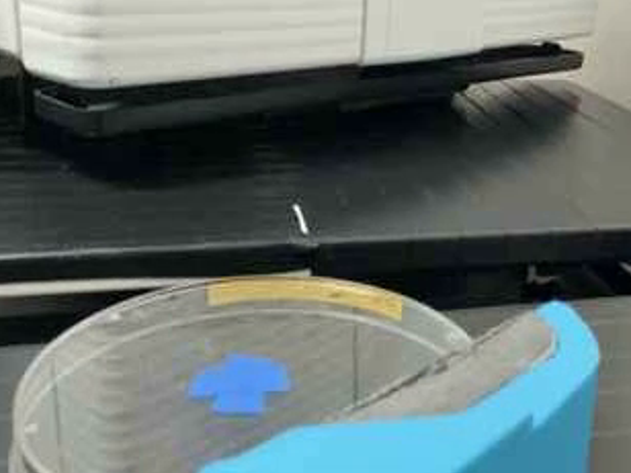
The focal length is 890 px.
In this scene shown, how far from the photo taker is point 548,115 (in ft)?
1.494

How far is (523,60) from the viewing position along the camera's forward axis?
470mm

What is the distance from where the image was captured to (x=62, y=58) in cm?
31.9

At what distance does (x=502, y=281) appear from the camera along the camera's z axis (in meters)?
0.320

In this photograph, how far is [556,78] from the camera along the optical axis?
566 mm

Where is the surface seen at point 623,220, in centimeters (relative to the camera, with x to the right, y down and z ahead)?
(11.2, -0.6, 31.5)

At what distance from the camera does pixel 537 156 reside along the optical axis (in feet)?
1.277

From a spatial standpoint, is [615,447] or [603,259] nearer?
[615,447]

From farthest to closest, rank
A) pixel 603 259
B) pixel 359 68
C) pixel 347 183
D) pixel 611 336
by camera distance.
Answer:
1. pixel 359 68
2. pixel 347 183
3. pixel 603 259
4. pixel 611 336

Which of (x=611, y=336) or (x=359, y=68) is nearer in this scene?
(x=611, y=336)

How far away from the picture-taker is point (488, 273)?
0.313 m

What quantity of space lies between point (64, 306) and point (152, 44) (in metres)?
0.097

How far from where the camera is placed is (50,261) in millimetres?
288

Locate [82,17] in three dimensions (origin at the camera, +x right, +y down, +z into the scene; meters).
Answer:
(-0.076, -0.073, 0.311)

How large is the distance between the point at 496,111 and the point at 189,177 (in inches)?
7.16

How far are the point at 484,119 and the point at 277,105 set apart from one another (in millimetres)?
120

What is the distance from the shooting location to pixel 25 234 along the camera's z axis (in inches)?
11.92

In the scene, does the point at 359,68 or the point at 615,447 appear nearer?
the point at 615,447

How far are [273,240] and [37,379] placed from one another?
115 millimetres

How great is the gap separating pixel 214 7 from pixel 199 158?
6.8 cm

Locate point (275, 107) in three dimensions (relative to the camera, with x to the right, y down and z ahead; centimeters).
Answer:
(-1.6, -5.4, 37.6)

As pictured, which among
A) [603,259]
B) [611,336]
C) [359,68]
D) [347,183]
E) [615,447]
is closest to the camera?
[615,447]

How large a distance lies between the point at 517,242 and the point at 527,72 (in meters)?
0.203
